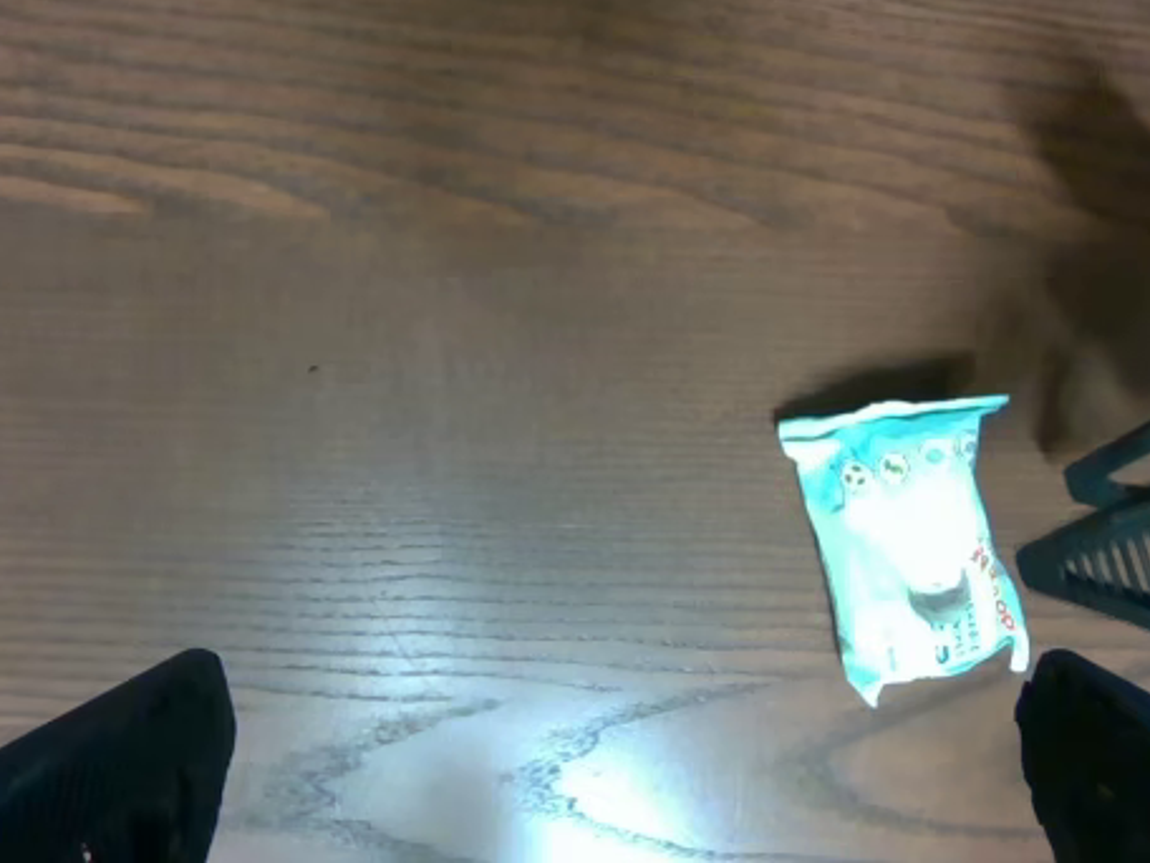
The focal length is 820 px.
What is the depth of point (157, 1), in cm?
28.5
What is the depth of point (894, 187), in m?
0.33
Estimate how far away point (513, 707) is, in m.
0.32
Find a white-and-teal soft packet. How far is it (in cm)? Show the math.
Position in the image: (924, 594)
Opposite edges: (889, 401), (941, 674)
Size in the image = sqrt((941 - 889)^2 + (674 - 401)^2) = 278 px
True size ≈ 10.7 cm
Distance = focal length * true size / size in the image = 820 * 10.7 / 278 = 31.6 cm
